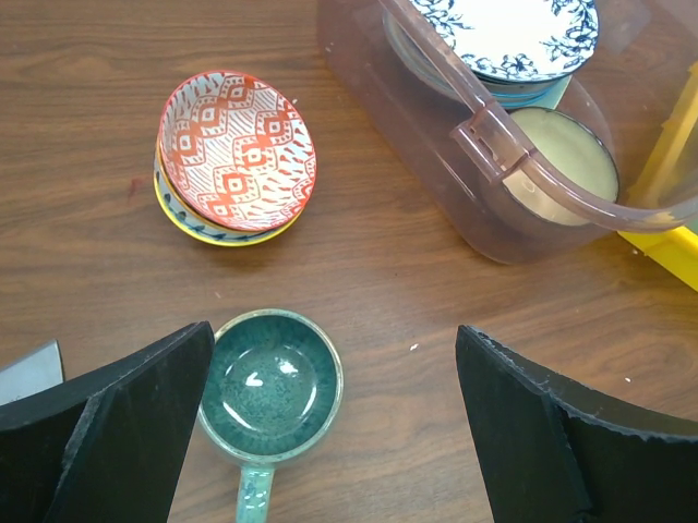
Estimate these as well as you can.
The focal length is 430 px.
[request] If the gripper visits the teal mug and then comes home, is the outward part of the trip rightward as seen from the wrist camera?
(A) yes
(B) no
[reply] (B) no
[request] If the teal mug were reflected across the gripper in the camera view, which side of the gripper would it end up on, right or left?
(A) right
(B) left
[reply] (A) right
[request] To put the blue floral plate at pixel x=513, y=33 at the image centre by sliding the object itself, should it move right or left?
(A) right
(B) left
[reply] (B) left
